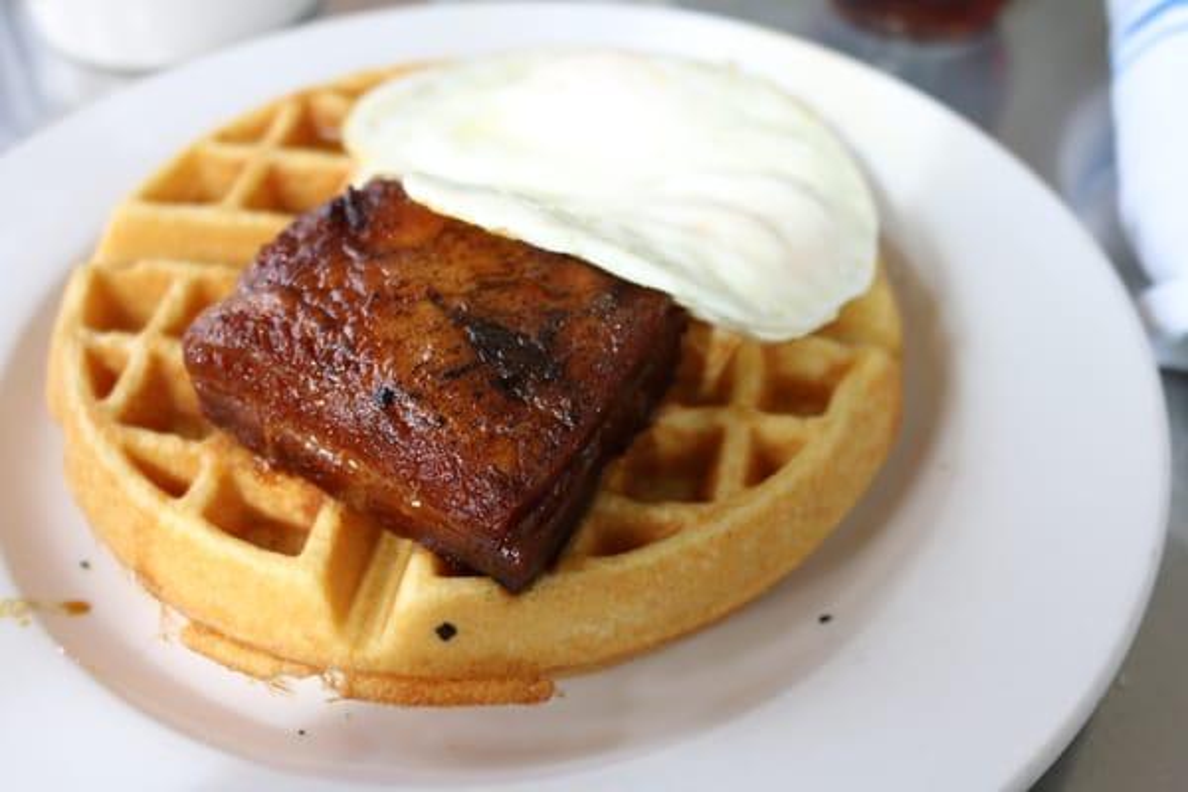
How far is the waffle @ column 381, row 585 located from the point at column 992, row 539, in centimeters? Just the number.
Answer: 12.3
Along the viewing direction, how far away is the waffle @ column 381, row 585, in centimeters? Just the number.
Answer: 37.2
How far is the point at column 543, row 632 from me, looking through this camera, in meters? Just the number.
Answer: 0.356
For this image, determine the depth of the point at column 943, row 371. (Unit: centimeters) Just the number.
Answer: 41.3
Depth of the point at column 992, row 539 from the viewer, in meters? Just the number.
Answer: 0.365
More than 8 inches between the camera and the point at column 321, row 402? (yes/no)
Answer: yes
